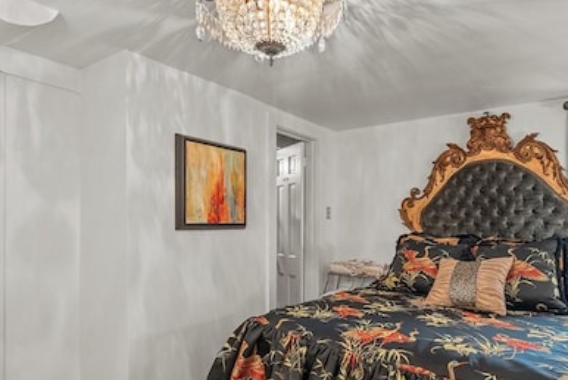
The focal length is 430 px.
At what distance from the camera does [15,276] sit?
8.49 ft

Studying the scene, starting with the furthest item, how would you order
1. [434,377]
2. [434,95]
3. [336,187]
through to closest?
1. [336,187]
2. [434,95]
3. [434,377]

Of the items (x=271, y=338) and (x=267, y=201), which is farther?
(x=267, y=201)

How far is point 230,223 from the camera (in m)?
3.13

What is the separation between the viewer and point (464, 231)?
10.5ft

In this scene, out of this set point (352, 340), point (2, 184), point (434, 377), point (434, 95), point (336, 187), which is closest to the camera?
point (434, 377)

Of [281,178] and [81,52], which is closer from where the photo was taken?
[81,52]

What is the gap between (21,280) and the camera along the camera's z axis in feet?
8.56

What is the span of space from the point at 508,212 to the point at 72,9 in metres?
2.92

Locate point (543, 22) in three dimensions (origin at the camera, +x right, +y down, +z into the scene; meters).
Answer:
(1.27, -0.81, 2.05)

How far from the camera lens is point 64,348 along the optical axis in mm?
2758

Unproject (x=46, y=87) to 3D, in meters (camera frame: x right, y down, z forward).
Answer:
(-1.39, -0.59, 2.78)

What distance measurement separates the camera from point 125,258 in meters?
2.54

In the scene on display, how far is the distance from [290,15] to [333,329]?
49.0 inches

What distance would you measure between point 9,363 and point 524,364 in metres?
2.67

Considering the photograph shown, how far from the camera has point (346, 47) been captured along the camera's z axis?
246 centimetres

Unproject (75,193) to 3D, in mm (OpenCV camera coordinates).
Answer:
(-1290, 37, 2872)

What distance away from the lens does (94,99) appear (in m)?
2.83

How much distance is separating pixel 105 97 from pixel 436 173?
2462mm

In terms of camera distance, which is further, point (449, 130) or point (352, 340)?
point (449, 130)

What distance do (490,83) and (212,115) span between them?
1919 millimetres

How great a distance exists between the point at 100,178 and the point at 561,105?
3.24m

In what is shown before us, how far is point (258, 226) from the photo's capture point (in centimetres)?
339
